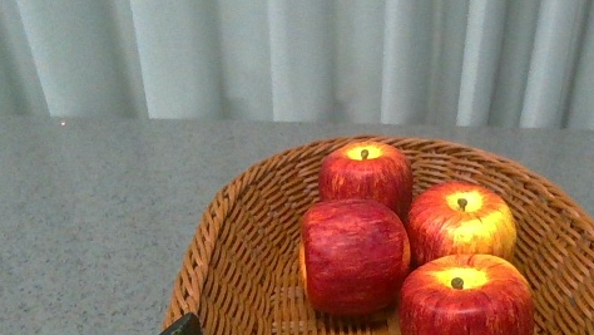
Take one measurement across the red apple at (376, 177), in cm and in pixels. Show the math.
True size ~ 6.4 cm
Edge pixels: (323, 163), (411, 186)
Size in pixels = sqrt((411 - 323)**2 + (186 - 163)**2) = 91 px
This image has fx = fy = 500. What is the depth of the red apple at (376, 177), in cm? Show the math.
Depth = focal length * true size / size in pixels = 500 * 6.4 / 91 = 35.2 cm
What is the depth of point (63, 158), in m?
0.544
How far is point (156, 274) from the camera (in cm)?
36.4
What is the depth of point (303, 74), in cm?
62.6
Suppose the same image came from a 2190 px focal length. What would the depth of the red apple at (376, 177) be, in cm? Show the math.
Depth = focal length * true size / size in pixels = 2190 * 6.4 / 91 = 154.0 cm
